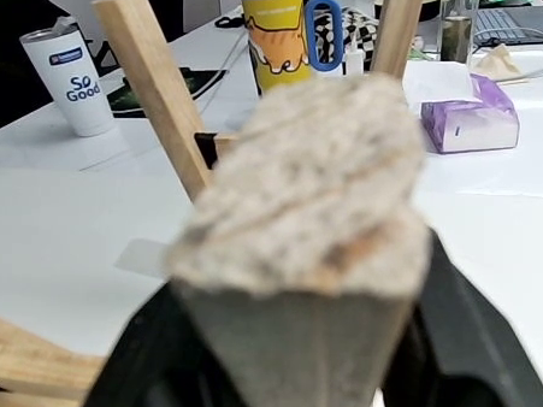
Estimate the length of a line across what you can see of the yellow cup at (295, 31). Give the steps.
Physical size ≈ 11.7 cm
Endpoints: (250, 39), (341, 24)
Apparent size = √((341 − 250)² + (39 − 24)²) = 92 px
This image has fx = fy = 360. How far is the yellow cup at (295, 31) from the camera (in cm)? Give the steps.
Depth = focal length × physical size ÷ apparent size = 360 × 11.7 ÷ 92 = 45.8 cm
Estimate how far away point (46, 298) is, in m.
0.344
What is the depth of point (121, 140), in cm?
62.3
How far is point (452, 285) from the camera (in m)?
0.066
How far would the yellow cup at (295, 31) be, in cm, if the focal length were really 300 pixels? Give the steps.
Depth = focal length × physical size ÷ apparent size = 300 × 11.7 ÷ 92 = 38.2 cm
